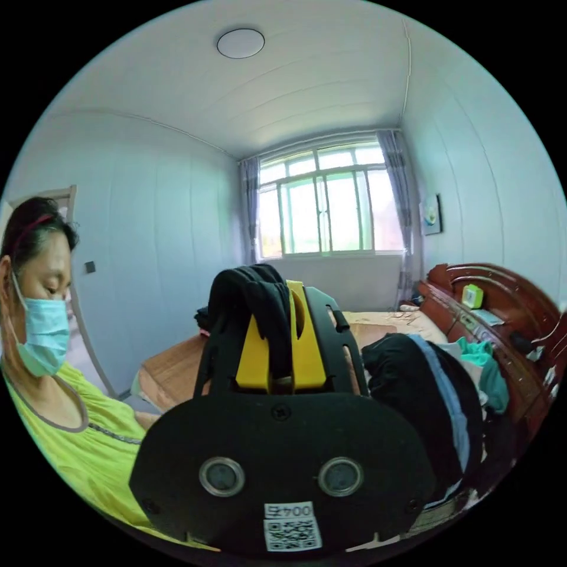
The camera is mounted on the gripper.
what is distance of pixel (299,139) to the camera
7.7 ft
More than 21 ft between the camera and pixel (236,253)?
no
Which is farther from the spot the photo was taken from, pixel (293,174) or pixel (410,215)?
pixel (293,174)
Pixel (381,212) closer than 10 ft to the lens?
yes
